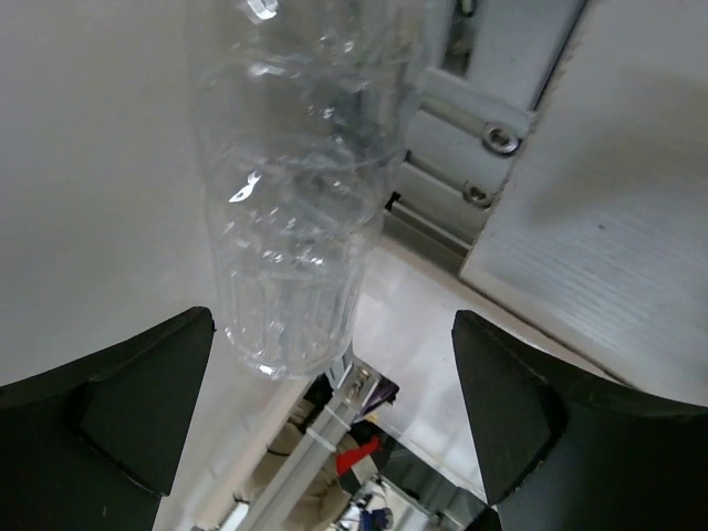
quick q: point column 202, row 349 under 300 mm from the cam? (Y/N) Y
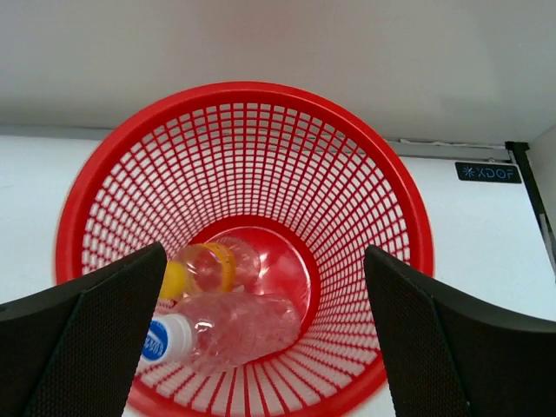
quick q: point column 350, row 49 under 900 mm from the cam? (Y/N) Y
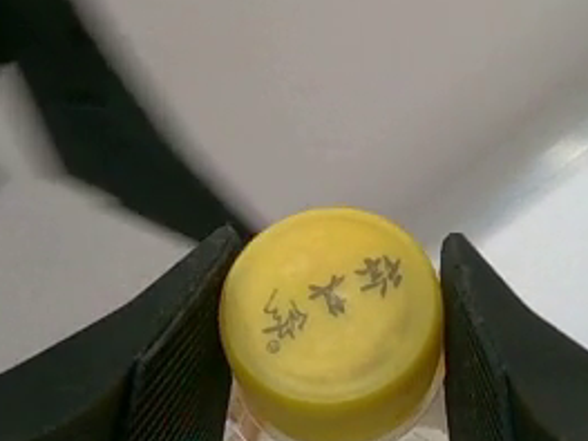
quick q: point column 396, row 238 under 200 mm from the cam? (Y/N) Y
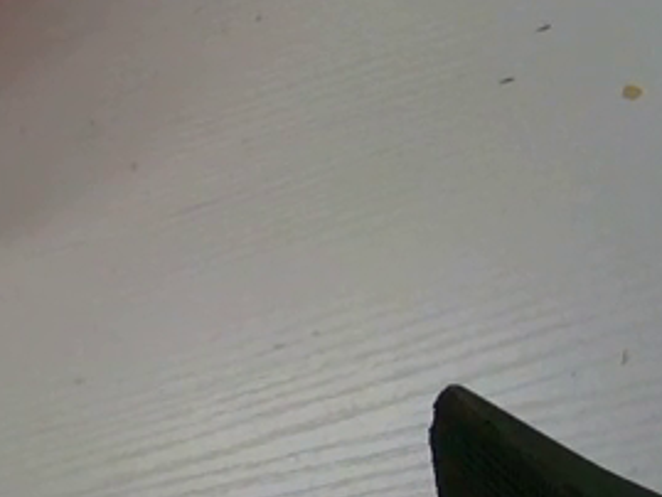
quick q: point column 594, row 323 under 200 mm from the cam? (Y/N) N
